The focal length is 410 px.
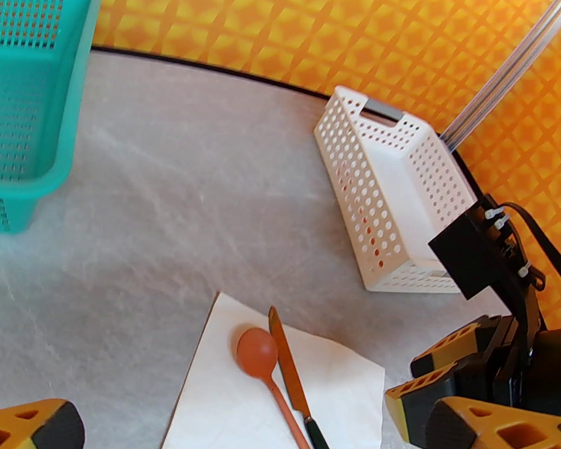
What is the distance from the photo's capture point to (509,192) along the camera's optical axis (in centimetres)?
76.9

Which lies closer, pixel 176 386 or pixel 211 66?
pixel 176 386

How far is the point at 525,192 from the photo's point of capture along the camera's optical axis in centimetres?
73.2

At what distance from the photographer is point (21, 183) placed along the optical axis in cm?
21.5

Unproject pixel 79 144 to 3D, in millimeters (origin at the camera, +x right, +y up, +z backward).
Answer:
(-212, 86, -383)

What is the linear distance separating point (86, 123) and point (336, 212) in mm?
323

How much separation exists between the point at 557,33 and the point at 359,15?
0.491m

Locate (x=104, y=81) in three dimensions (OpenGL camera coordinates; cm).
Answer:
(-22.3, 18.5, -45.7)

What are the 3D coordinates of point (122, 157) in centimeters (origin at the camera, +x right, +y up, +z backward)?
(-16.6, 7.1, -40.0)

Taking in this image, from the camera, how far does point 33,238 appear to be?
0.985 feet

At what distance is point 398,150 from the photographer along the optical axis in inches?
25.97

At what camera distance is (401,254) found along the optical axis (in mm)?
395

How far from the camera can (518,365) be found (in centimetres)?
17.6

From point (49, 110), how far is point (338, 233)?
36.9 cm

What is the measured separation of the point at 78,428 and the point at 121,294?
0.805 ft

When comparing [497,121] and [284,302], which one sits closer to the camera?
[284,302]

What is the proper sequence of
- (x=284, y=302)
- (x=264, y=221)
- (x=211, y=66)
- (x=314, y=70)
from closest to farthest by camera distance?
1. (x=284, y=302)
2. (x=264, y=221)
3. (x=211, y=66)
4. (x=314, y=70)

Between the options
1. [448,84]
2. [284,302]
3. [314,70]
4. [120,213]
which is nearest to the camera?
[120,213]

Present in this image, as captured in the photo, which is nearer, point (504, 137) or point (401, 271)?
point (401, 271)

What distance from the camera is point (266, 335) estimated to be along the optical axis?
0.336 m

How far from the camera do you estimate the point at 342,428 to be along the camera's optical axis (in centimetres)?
33.4

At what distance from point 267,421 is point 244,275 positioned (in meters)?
0.142

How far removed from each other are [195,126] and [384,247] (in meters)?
0.267
